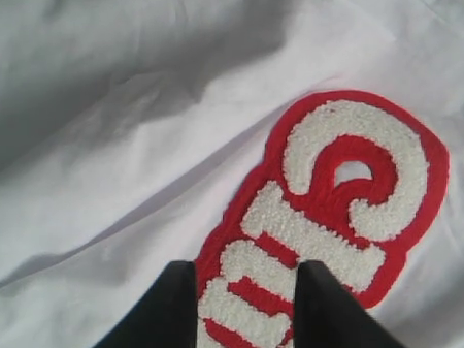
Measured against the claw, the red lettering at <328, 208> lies right.
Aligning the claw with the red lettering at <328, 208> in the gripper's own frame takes 4.4 centimetres right and 4.1 centimetres down.
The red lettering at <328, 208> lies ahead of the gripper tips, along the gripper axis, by 12.6 centimetres.
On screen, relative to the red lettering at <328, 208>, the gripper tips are lower.
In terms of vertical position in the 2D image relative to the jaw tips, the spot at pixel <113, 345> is further down.
